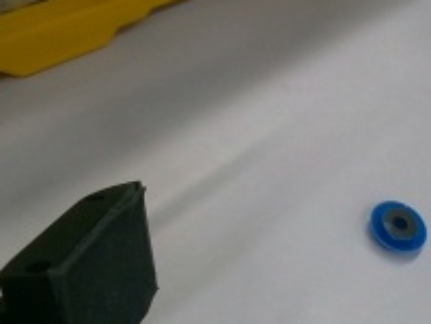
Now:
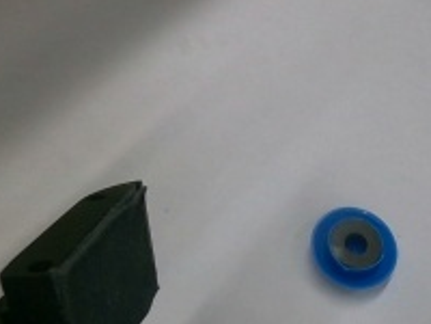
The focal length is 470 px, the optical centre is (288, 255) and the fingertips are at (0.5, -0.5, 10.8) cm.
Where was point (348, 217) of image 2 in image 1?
[393, 206]
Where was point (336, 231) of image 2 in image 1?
[386, 214]
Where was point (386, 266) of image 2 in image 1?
[420, 239]
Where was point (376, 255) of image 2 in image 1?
[413, 231]
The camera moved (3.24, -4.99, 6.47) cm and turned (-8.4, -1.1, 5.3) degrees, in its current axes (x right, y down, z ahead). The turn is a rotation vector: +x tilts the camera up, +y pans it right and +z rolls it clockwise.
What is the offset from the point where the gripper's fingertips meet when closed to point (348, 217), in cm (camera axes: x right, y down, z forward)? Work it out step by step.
Match in image 1: (393, 206)
Lens distortion: small
Corrected for the turn = (393, 206) rotated by (8.4, 1.1, -5.3) degrees = (397, 124)
Shift in y = 124 - 217 = -93 px
Pixels from centre = 124 - 255 = -131 px
Depth = (focal length * move down - pixels from centre * move ahead) / shift = (470 * (-4.99) - (-131) * 6.47) / (-93) = (-2345.3 - (-847.57)) / (-93) = -1497.73 / (-93) = 16.1 cm
Right of the camera = (x - centre x) * depth / focal length = (348 - 288) * 16.1 / 470 = 2.1 cm
Down from the camera = (y - centre y) * depth / focal length = (217 - 255) * 16.1 / 470 = -1.3 cm
From the fingertips = (right, down, depth) - fingertips = (2.1, -1.3, 16.1) - (0.5, -0.5, 10.8) = (1.6, -0.8, 5.3) cm
Is that point where the fingertips would close? no
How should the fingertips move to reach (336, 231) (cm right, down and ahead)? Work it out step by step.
Match in image 1: (386, 214)
Lens distortion: small
Corrected for the turn = (386, 214) rotated by (8.4, 1.1, -5.3) degrees = (390, 133)
Shift in y = 133 - 231 = -98 px
Pixels from centre = 133 - 255 = -122 px
Depth = (focal length * move down - pixels from centre * move ahead) / shift = (470 * (-4.99) - (-122) * 6.47) / (-98) = (-2345.3 - (-789.34)) / (-98) = -1555.96 / (-98) = 15.9 cm
Right of the camera = (x - centre x) * depth / focal length = (336 - 288) * 15.9 / 470 = 1.6 cm
Down from the camera = (y - centre y) * depth / focal length = (231 - 255) * 15.9 / 470 = -0.8 cm
From the fingertips = (right, down, depth) - fingertips = (1.6, -0.8, 15.9) - (0.5, -0.5, 10.8) = (1.1, -0.3, 5.1) cm
Is that point where the fingertips would close? no
